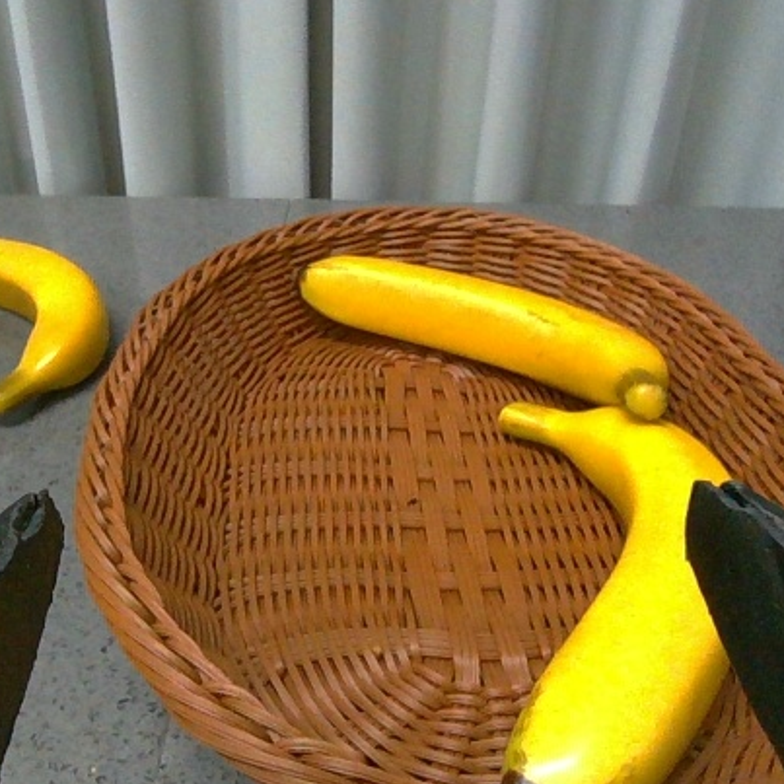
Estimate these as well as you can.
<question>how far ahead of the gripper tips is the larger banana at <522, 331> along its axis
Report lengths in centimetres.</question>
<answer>~23.6 cm</answer>
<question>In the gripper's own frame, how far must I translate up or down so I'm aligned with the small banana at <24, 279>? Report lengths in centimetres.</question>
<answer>down: 12.7 cm</answer>
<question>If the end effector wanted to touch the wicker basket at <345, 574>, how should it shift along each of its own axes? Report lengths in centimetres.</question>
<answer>right: 1.3 cm, then down: 14.6 cm, then forward: 12.2 cm</answer>
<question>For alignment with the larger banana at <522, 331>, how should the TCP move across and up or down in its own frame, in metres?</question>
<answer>right: 0.100 m, then down: 0.110 m</answer>
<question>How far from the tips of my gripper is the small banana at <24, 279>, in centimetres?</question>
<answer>~38.3 cm</answer>
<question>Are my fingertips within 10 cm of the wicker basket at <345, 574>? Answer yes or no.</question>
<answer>no</answer>
